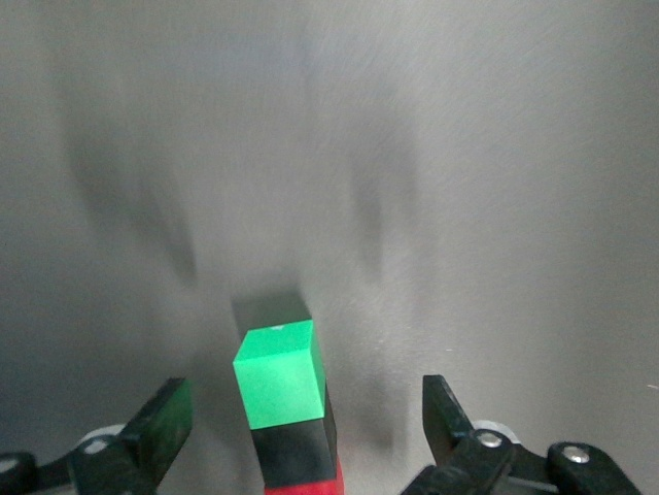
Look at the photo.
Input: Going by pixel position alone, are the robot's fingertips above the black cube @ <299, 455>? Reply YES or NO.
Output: YES.
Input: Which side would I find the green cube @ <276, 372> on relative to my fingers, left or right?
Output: Confirmed: left.
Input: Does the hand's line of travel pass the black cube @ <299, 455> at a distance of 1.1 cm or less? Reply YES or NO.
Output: NO
